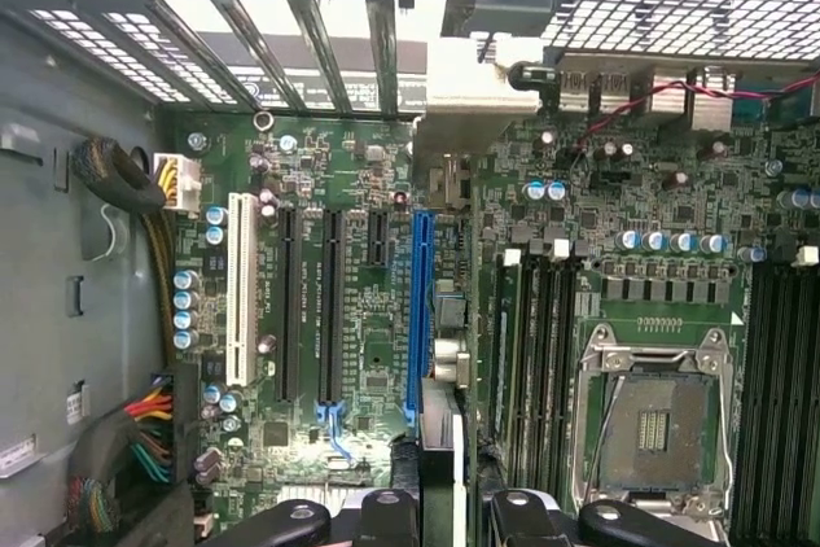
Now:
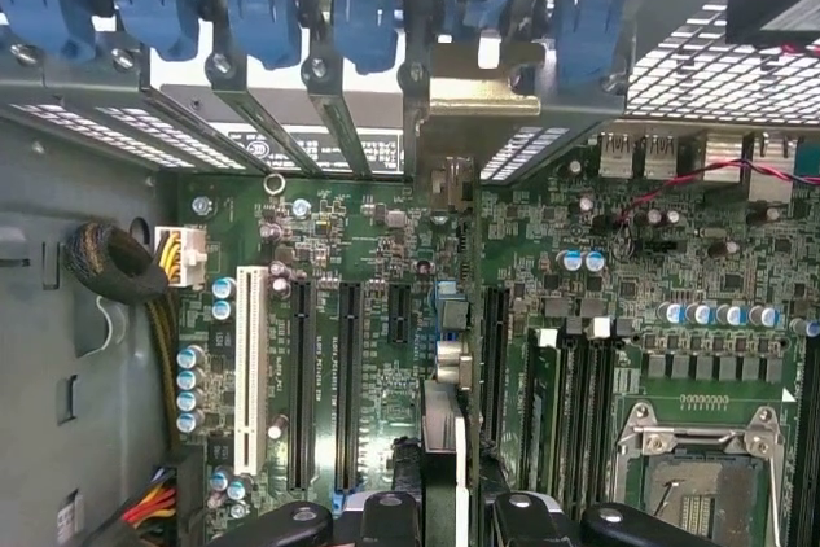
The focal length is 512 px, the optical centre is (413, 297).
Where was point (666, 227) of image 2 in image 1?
[623, 161]
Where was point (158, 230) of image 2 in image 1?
[157, 156]
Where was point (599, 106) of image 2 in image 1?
[531, 6]
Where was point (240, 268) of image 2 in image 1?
[231, 195]
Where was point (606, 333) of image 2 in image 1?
[566, 254]
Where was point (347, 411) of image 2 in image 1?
[330, 330]
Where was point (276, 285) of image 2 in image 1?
[265, 211]
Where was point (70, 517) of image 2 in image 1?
[78, 404]
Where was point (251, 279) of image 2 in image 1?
[242, 205]
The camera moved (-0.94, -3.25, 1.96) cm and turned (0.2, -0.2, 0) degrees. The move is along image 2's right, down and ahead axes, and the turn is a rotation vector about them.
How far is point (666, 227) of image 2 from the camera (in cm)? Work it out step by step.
In image 1: (623, 161)
Lens distortion: small
With the camera's turn undone = (623, 161) rotated by (-0.2, 0.2, 0) degrees = (625, 163)
Shift in y = 163 - 227 = -64 px
Pixels from centre = 163 - 297 = -134 px
Depth = (focal length * move down - pixels from centre * move ahead) / shift = (512 * (-3.25) - (-134) * 1.96) / (-64) = (-1664 - (-262.64)) / (-64) = -1401.36 / (-64) = 21.9 cm
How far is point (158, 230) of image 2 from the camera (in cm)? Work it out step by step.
In image 1: (157, 156)
Lens distortion: small
With the camera's turn undone = (157, 156) rotated by (-0.2, 0.2, 0) degrees = (159, 158)
Shift in y = 158 - 230 = -72 px
Pixels from centre = 158 - 297 = -139 px
Depth = (focal length * move down - pixels from centre * move ahead) / shift = (512 * (-3.25) - (-139) * 1.96) / (-72) = (-1664 - (-272.44)) / (-72) = -1391.56 / (-72) = 19.3 cm
